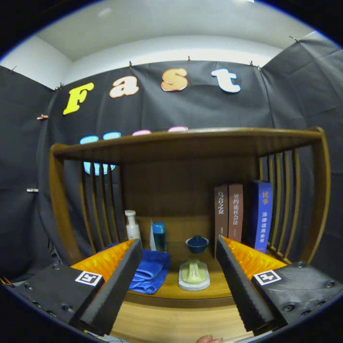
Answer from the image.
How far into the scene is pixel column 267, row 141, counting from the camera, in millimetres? 257 mm
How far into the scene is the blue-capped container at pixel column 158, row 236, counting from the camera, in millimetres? 445 mm
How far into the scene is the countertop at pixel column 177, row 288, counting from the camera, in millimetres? 269 mm
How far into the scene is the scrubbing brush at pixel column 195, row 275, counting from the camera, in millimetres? 279 mm
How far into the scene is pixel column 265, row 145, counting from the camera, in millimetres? 300 mm
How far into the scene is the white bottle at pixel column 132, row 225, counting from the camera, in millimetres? 462 mm
